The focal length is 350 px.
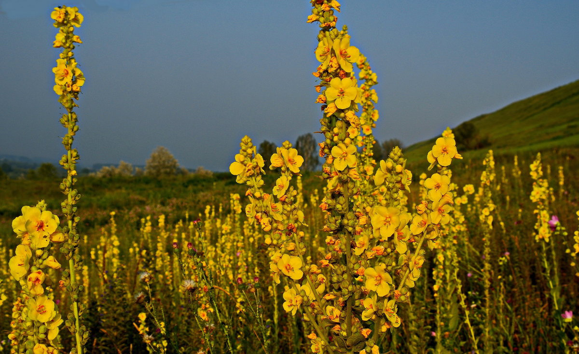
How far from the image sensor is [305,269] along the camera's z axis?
1.36 metres

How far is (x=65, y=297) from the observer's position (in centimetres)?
557

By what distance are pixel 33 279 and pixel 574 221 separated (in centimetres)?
949

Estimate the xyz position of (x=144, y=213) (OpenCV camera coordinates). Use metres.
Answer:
(-6.19, 1.57, 15.15)

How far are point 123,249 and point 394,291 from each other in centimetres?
975

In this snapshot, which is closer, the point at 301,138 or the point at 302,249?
the point at 302,249

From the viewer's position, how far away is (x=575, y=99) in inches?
1948

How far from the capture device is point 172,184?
21625 millimetres

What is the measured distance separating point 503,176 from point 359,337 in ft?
36.4

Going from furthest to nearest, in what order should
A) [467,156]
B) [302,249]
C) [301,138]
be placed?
1. [301,138]
2. [467,156]
3. [302,249]

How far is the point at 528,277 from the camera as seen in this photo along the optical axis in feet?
17.1

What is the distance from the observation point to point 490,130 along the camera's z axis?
181 ft

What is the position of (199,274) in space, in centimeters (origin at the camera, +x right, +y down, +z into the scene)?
(-63, 68, 247)

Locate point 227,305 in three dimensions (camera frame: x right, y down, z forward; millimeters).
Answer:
(-770, 1612, 4426)

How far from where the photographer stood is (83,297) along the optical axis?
489 cm

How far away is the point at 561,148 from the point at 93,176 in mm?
31628

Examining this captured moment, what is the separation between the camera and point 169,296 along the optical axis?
5250 millimetres

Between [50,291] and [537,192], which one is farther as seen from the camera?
[537,192]

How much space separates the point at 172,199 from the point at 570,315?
54.3 feet

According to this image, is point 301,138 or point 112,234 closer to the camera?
point 112,234

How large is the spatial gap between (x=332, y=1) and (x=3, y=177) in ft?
116

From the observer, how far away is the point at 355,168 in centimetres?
143

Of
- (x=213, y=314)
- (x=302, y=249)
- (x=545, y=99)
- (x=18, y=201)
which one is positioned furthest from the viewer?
(x=545, y=99)
